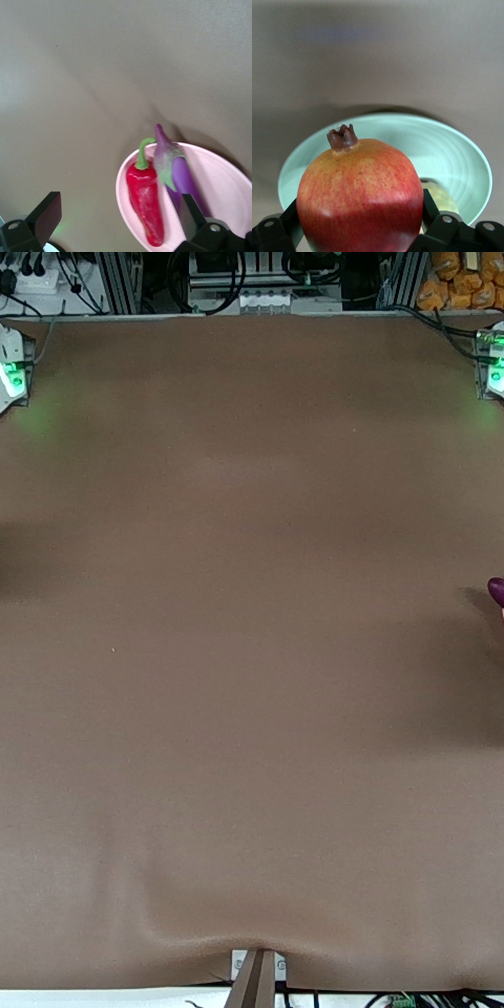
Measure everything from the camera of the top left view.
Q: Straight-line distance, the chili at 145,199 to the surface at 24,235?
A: About 0.196 m.
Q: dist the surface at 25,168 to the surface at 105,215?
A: About 0.245 m.
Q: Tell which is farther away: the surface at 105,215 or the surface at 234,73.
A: The surface at 105,215.
